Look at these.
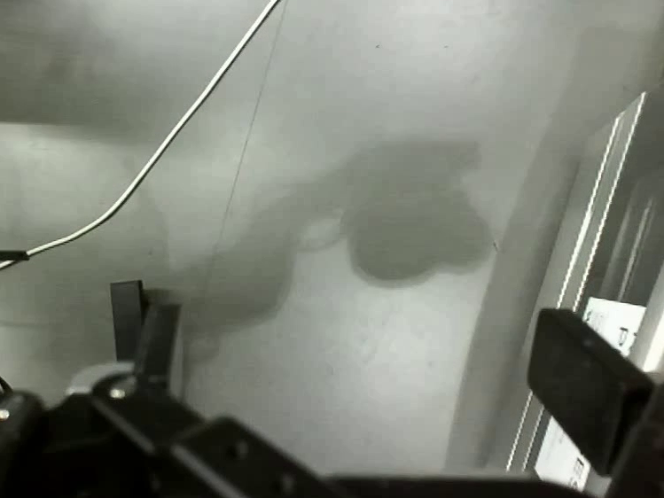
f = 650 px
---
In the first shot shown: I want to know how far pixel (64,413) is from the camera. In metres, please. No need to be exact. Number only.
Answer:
0.1
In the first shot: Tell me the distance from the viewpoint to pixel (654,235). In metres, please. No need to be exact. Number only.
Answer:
0.7
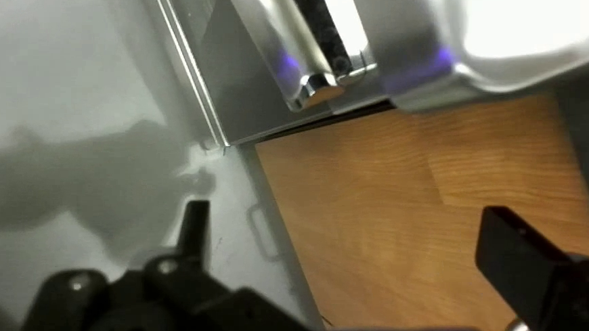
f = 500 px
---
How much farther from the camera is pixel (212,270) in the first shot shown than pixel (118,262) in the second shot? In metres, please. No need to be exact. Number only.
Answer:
0.3
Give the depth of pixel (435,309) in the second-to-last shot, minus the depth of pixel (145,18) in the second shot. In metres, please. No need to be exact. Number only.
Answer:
0.3
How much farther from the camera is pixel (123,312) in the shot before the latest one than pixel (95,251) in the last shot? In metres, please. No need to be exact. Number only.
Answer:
0.3
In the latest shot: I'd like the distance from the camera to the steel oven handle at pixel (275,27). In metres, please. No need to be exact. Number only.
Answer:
0.2
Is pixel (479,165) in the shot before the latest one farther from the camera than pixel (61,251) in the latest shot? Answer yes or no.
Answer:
Yes
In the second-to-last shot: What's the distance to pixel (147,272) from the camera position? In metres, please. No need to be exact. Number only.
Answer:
1.3
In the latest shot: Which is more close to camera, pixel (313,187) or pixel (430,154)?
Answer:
pixel (430,154)
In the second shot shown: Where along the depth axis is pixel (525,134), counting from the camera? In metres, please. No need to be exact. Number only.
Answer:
0.3
